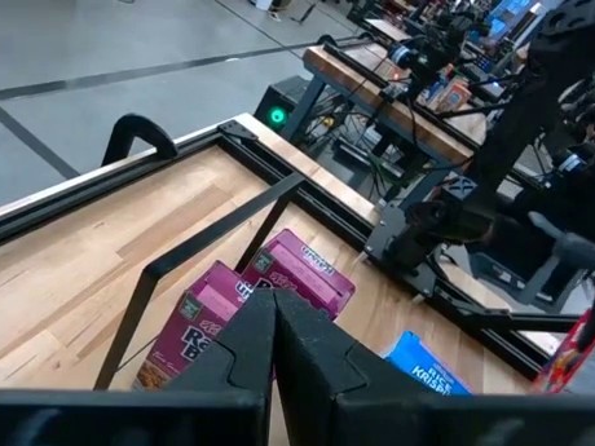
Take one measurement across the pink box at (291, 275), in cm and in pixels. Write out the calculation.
True size ≈ 7.4 cm
Edges: (260, 249), (338, 315)
Apparent size = √((338 − 260)² + (315 − 249)²) = 102 px
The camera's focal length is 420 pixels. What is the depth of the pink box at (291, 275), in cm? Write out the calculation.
Depth = focal length × true size ÷ apparent size = 420 × 7.4 ÷ 102 = 30.5 cm
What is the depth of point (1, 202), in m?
1.603
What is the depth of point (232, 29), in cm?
448.5
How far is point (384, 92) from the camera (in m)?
1.531
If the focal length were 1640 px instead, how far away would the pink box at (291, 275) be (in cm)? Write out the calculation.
Depth = focal length × true size ÷ apparent size = 1640 × 7.4 ÷ 102 = 119.0 cm
